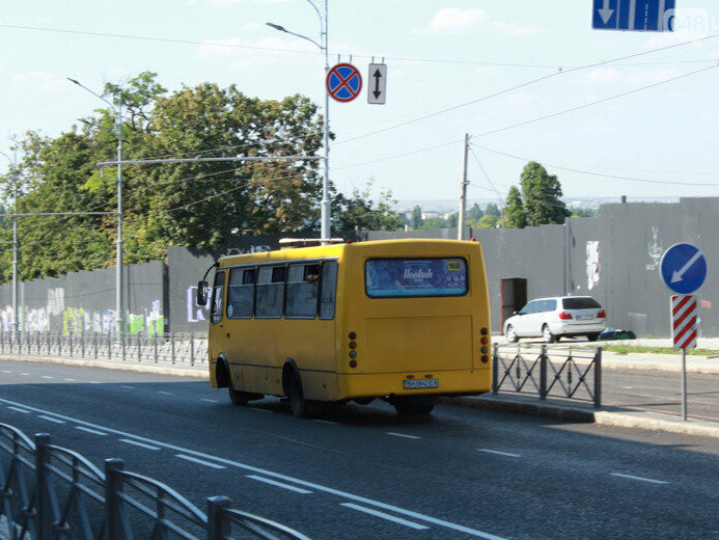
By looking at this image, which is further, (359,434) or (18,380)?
(18,380)

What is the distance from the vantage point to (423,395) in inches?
629

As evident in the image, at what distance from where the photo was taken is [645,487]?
383 inches

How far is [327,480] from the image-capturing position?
10.6 meters

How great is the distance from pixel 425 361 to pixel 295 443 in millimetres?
2855

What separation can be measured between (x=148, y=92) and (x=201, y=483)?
210 ft

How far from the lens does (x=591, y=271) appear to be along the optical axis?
4003cm

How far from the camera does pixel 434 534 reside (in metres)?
7.84

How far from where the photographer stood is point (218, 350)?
21.0 metres

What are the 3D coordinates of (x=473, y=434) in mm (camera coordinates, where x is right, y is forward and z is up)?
(1560, 14202, -2248)

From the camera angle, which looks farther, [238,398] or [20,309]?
[20,309]

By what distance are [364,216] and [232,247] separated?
12.4 m

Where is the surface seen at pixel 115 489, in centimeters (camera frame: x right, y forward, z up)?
(-114, 482, -102)

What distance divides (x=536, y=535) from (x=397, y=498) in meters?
1.92

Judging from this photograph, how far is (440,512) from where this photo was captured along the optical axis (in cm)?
870

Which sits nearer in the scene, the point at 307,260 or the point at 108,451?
the point at 108,451

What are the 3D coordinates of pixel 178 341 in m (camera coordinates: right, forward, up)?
(-6.08, 34.86, -2.39)

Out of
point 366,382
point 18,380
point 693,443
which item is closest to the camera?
point 693,443

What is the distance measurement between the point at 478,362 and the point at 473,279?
1.29 metres

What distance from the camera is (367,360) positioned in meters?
15.4

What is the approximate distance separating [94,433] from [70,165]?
63.7 meters

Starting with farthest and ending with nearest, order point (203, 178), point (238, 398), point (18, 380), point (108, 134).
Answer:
point (108, 134) > point (203, 178) > point (18, 380) > point (238, 398)

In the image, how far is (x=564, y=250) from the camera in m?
41.8
